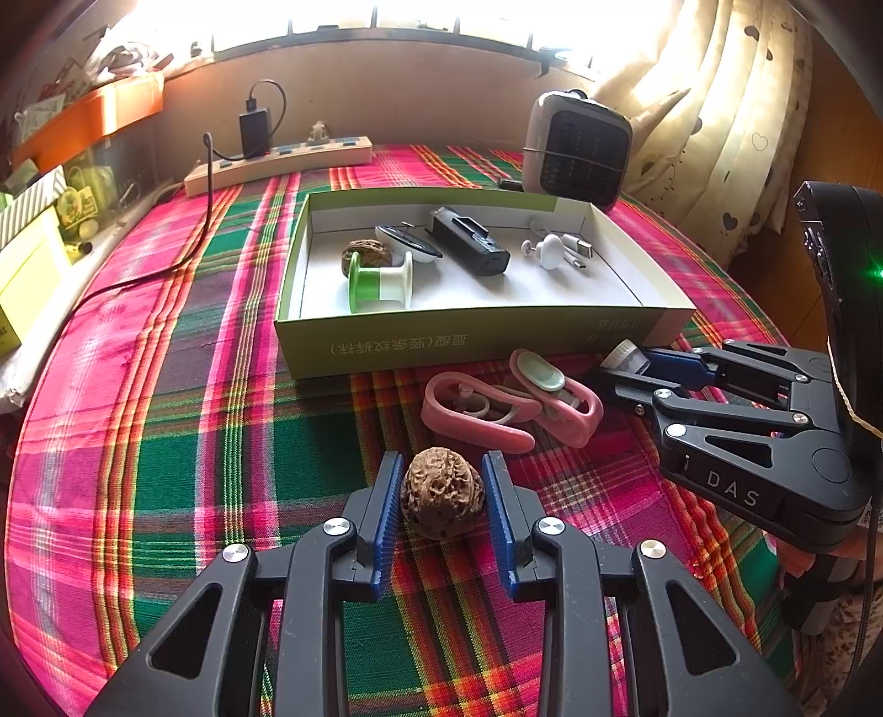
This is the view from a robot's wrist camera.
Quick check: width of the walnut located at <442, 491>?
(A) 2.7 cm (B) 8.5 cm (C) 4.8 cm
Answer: A
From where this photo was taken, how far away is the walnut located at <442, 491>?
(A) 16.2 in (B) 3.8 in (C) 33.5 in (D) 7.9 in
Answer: B
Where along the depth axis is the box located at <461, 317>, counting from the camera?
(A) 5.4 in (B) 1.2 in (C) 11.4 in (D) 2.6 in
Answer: A
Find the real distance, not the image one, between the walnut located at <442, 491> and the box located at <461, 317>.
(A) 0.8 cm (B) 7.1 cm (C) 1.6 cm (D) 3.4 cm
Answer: B
